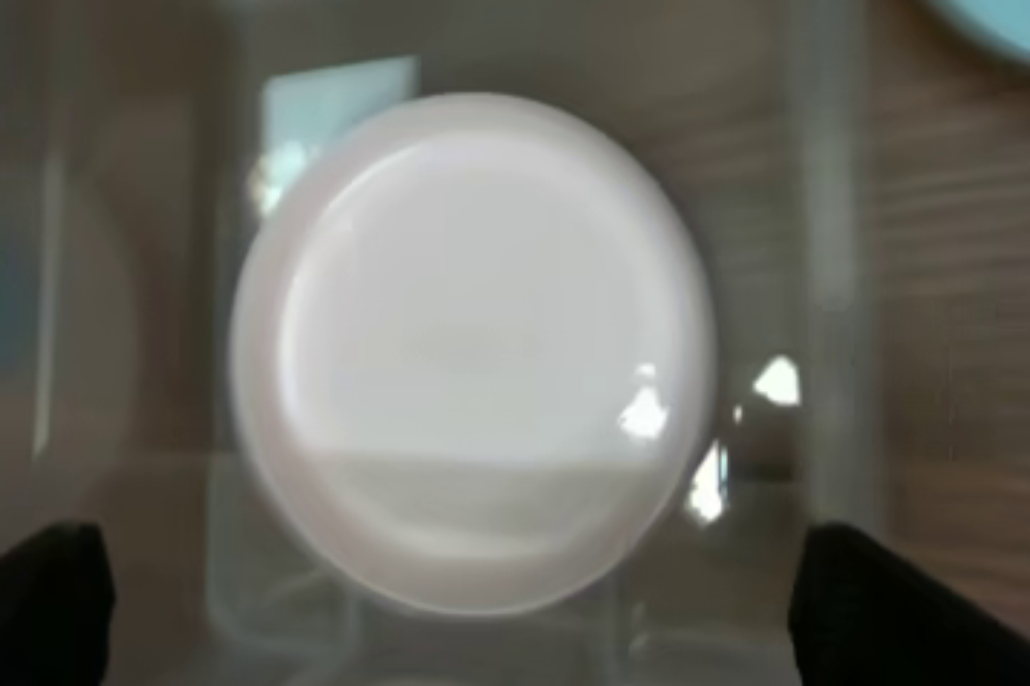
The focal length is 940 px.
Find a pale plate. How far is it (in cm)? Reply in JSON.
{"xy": [474, 353], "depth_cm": 34.8}
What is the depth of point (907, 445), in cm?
30.1
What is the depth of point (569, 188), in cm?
33.6
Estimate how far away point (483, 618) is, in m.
0.352
